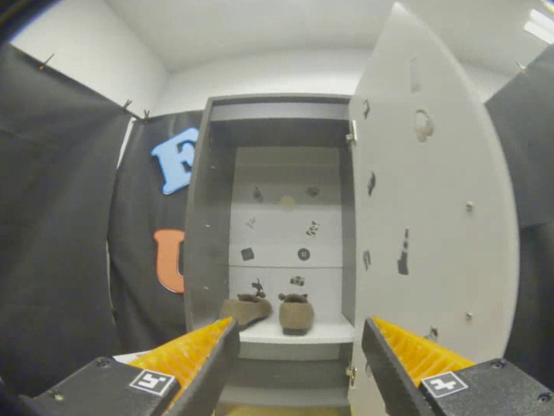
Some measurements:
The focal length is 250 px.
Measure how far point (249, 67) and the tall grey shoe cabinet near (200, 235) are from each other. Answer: Just about 195.4 cm.
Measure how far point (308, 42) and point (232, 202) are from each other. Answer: Just about 200.2 cm.
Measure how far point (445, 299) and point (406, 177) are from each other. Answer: Just about 17.1 cm.
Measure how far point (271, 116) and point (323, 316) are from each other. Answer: Just about 62.4 cm.
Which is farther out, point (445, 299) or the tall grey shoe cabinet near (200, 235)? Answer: It's the tall grey shoe cabinet near (200, 235).
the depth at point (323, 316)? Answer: I'd say 63.3 cm.
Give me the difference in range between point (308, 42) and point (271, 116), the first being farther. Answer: Around 118.9 cm, I think.
